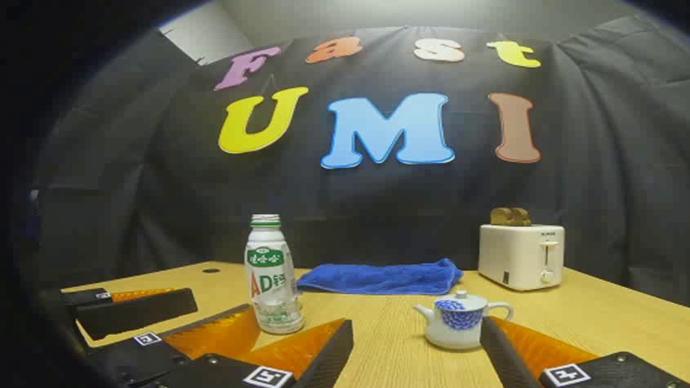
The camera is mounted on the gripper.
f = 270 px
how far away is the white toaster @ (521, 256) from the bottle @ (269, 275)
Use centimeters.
43.3

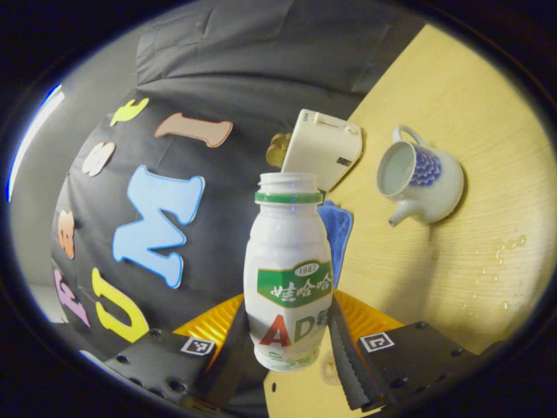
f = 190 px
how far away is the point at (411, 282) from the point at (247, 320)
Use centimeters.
17.1

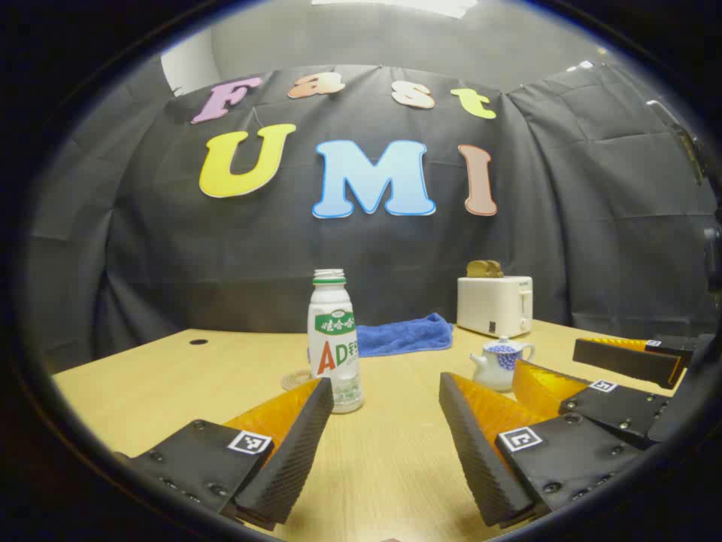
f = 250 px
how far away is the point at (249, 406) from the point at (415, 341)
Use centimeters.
36.9

